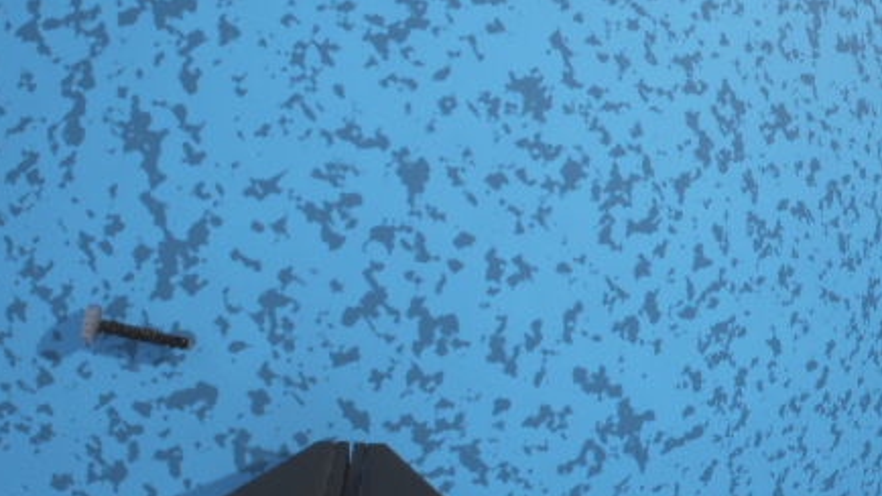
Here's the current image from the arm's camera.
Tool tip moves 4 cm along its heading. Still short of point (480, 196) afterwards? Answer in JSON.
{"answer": false}
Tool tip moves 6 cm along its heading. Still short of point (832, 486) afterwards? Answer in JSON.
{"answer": false}
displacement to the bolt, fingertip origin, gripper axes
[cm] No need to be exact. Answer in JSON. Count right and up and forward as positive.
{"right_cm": -4, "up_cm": 3, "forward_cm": -1}
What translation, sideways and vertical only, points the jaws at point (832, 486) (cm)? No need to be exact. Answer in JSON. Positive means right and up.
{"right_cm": 14, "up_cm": -4}
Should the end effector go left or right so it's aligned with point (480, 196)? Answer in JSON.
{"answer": "right"}
